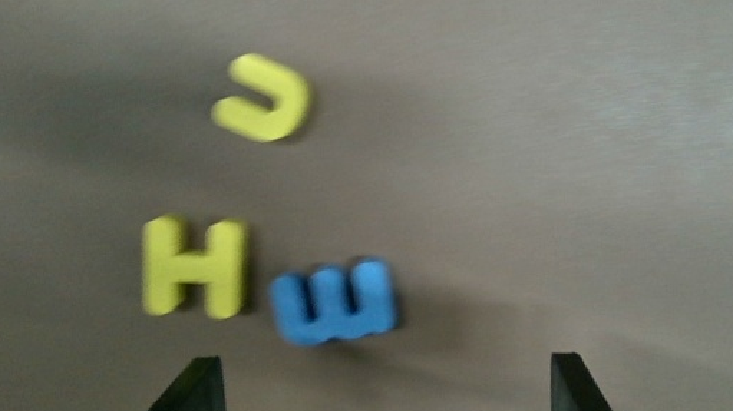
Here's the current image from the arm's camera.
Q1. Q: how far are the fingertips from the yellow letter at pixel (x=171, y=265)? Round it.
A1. 8 cm, roughly.

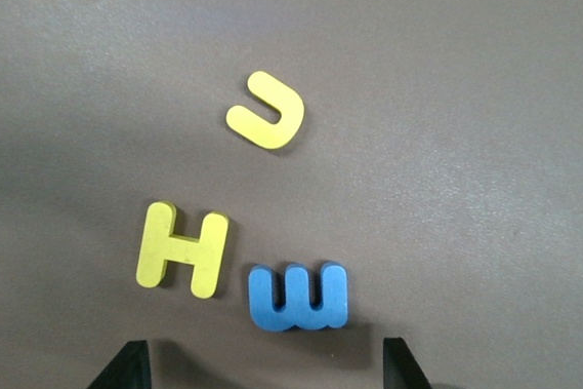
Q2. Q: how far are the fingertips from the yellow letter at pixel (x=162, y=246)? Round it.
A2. 6 cm, roughly.

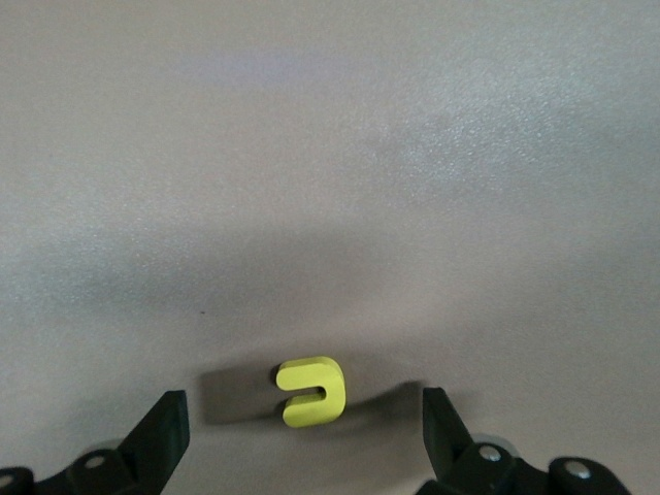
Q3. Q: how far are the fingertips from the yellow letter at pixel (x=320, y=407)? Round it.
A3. 2 cm, roughly.

